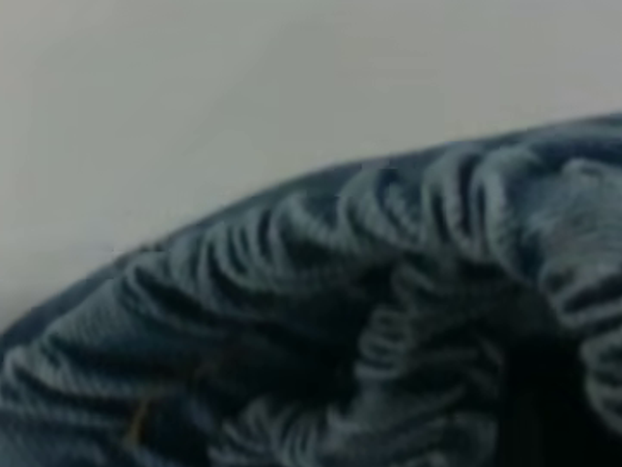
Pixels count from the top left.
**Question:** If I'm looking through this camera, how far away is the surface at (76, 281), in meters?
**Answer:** 0.238 m

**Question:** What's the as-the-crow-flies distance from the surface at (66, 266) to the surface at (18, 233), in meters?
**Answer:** 0.013 m

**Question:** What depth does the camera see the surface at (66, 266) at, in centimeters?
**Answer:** 23.9 cm

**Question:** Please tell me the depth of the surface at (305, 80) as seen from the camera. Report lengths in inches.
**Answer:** 10.4 in

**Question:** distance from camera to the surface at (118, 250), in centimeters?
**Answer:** 24.2 cm

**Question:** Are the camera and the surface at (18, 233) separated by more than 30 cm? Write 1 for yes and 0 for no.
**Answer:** 0

